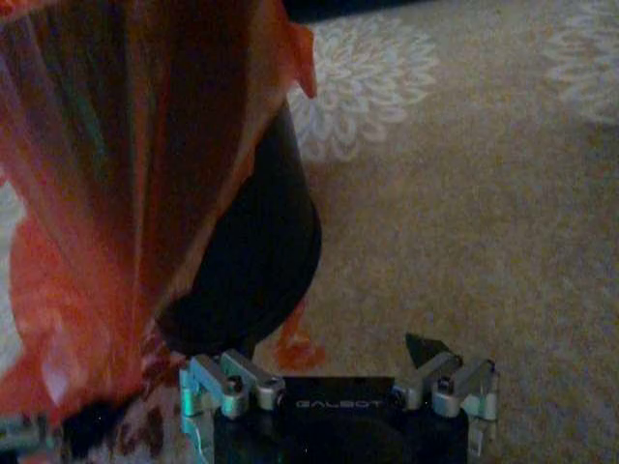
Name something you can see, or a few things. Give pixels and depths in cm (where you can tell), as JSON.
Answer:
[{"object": "trash bin", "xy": [257, 262], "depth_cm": 31.4}, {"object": "garbage bag", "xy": [116, 193]}]

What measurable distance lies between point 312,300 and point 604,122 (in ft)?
1.294

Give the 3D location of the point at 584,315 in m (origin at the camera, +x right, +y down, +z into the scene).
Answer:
(0.238, 0.051, 0.274)

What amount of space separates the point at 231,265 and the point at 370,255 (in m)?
0.159

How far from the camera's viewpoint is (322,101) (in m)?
0.588

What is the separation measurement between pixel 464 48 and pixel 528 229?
13.30 inches

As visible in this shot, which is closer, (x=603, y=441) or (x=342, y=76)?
(x=603, y=441)

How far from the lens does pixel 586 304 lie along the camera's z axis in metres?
0.278

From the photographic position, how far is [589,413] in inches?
9.29

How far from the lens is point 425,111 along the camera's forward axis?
1.613 feet

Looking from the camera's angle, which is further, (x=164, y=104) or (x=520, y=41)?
(x=520, y=41)

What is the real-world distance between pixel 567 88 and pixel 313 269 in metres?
0.404

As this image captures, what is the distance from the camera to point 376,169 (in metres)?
0.446

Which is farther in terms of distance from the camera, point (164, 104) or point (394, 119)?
point (394, 119)

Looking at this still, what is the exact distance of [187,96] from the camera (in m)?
0.218

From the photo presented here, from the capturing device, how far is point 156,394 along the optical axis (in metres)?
0.336

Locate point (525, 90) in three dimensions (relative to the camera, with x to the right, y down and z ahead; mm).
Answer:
(311, -161, 456)

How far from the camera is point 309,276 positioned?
0.367 metres
